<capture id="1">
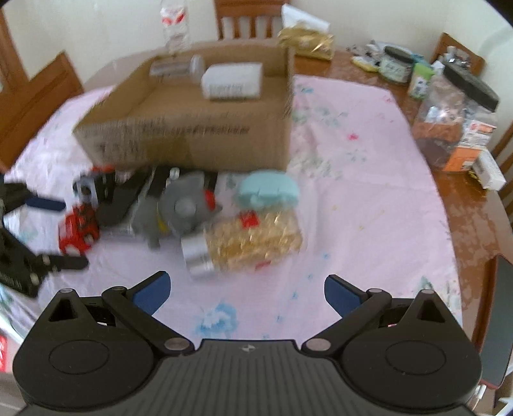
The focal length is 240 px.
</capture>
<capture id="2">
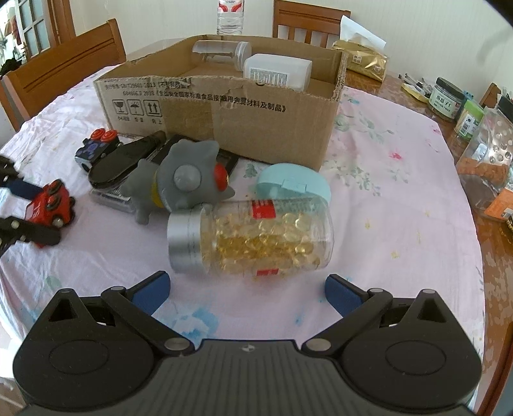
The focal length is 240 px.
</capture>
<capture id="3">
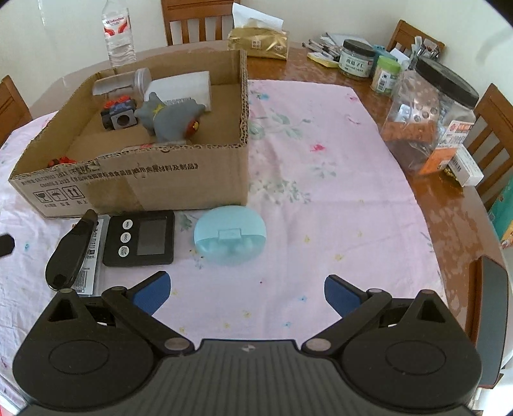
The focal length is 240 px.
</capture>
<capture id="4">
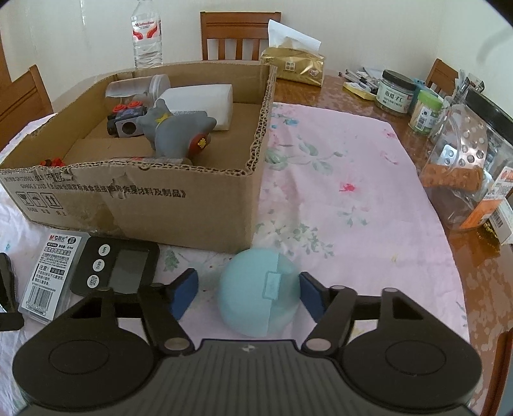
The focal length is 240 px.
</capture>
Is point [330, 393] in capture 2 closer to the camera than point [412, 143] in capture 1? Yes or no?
Yes

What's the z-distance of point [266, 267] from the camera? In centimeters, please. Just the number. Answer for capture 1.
20.0

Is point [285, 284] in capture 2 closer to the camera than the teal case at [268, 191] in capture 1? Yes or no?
Yes

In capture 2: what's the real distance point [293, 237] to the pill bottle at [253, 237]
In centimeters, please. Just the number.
2.1

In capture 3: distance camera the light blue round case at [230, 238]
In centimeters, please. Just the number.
18.4

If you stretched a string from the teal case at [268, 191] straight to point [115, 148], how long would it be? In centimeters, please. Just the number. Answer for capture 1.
18.1

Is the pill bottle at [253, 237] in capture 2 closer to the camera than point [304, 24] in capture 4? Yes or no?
Yes

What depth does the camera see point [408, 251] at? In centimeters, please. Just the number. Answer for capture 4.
18.0

